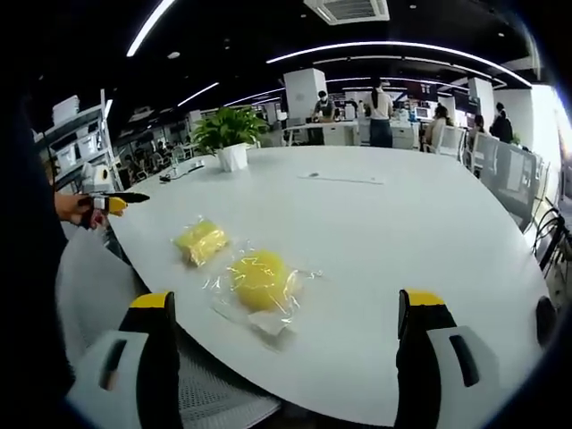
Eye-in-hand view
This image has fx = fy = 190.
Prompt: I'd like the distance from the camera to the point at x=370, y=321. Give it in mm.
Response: Close to 179 mm.

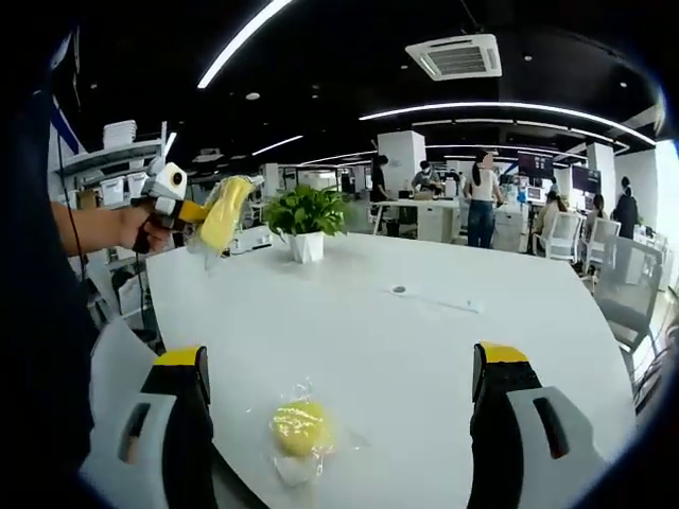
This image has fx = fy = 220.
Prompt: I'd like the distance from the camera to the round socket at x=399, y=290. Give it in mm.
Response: Close to 657 mm.

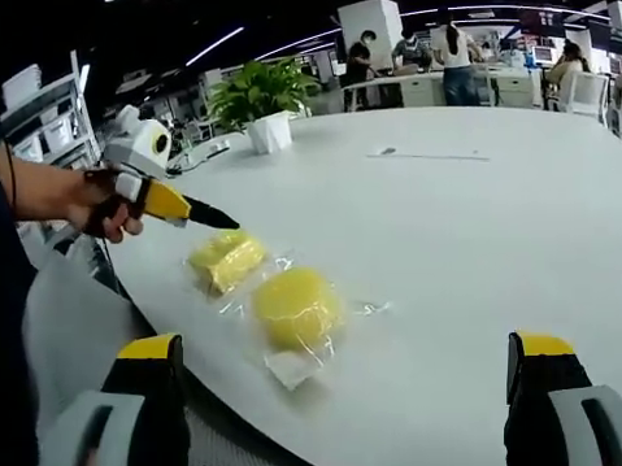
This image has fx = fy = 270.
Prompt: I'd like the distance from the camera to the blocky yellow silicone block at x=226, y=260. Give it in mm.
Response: Close to 346 mm.

